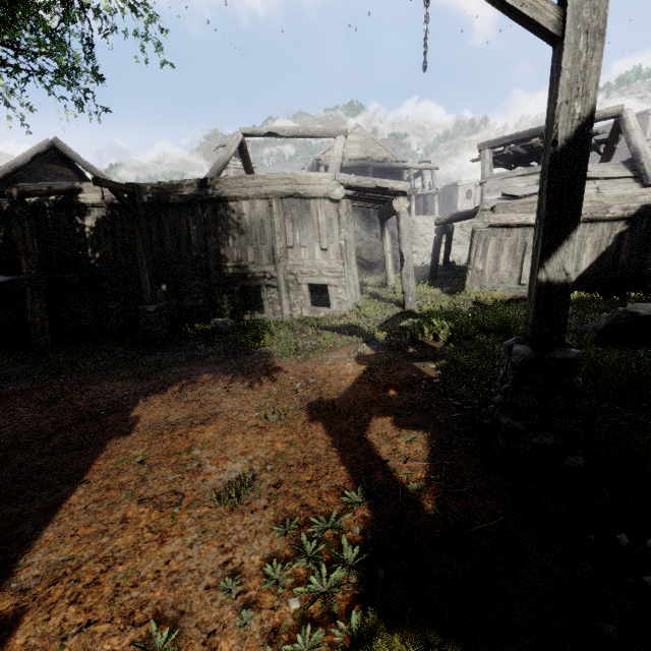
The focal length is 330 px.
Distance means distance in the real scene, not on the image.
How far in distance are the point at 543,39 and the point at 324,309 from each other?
9.35 metres

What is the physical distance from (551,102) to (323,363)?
17.7ft

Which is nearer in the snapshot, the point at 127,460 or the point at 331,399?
the point at 127,460

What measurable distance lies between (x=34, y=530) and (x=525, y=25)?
6.52 meters

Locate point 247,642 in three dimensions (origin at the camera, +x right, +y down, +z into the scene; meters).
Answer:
(-0.49, 1.98, 2.04)

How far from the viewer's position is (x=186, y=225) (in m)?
11.6

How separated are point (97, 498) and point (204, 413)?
190 cm

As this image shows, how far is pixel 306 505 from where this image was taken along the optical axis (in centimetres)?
316

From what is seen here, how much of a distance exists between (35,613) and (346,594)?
7.40ft

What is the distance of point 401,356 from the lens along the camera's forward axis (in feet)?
23.2

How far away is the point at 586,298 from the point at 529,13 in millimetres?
9715

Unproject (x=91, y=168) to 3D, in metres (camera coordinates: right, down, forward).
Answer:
(-11.94, -8.00, 16.58)

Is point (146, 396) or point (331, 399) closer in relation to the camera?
point (331, 399)

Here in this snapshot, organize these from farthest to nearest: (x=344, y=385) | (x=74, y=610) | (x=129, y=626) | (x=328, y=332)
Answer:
(x=328, y=332), (x=344, y=385), (x=74, y=610), (x=129, y=626)

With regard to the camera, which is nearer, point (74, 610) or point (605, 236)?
point (74, 610)

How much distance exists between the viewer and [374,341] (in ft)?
27.1

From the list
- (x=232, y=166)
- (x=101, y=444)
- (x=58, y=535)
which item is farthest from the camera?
(x=232, y=166)

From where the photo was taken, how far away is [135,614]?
2.27 meters

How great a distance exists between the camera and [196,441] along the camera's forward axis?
178 inches

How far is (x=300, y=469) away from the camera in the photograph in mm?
3713

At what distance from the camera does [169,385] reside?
6.73m

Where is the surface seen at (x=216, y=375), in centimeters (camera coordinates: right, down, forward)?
(-236, 109, 703)

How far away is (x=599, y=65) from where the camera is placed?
2.61 m
